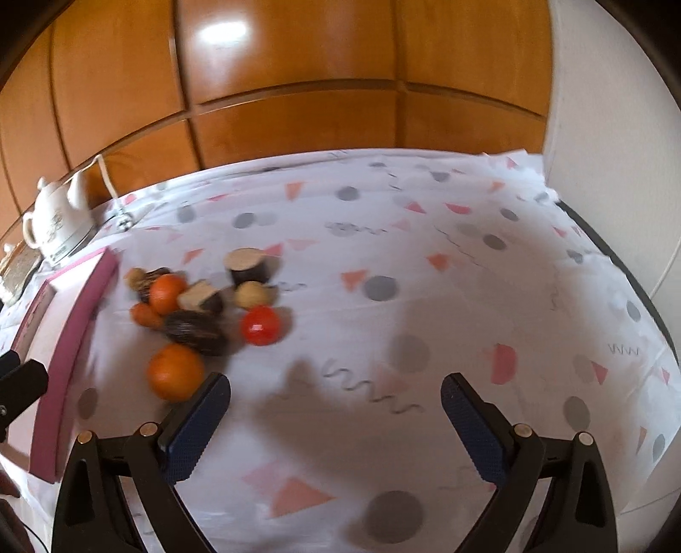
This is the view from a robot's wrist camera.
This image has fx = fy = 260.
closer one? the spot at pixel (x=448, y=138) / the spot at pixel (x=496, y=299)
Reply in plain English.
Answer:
Depth-wise, of the spot at pixel (x=448, y=138) and the spot at pixel (x=496, y=299), the nearer is the spot at pixel (x=496, y=299).
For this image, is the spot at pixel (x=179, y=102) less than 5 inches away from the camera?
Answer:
no
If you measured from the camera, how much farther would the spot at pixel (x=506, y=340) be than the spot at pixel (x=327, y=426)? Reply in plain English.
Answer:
The difference in camera distance, the spot at pixel (x=506, y=340) minus the spot at pixel (x=327, y=426), is 1.1 inches.
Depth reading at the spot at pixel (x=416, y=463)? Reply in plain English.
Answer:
Seen from the camera, the spot at pixel (x=416, y=463) lies at a depth of 4.5 inches.
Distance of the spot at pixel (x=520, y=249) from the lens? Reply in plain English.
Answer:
The distance from the camera to the spot at pixel (x=520, y=249) is 9.7 inches.
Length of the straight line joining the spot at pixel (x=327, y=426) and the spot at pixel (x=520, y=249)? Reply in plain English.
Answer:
Straight-line distance, the spot at pixel (x=327, y=426) to the spot at pixel (x=520, y=249): 11.0 inches.
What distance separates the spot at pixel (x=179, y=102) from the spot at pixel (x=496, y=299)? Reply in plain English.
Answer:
As the crow flies, the spot at pixel (x=179, y=102) to the spot at pixel (x=496, y=299) is 22.2 inches.
